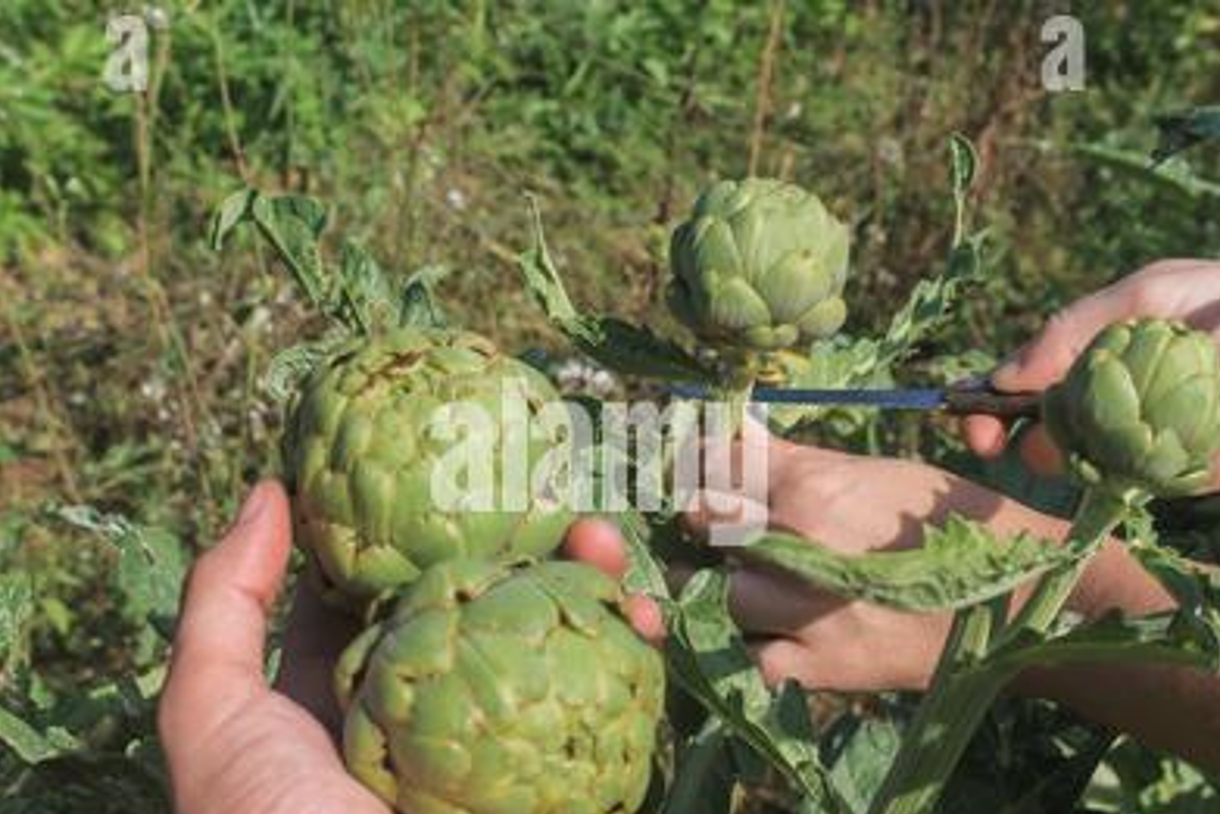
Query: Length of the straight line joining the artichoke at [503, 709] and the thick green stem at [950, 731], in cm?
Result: Somewhere around 17.9 centimetres.
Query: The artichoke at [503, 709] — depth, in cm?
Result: Looks like 79.7 centimetres.
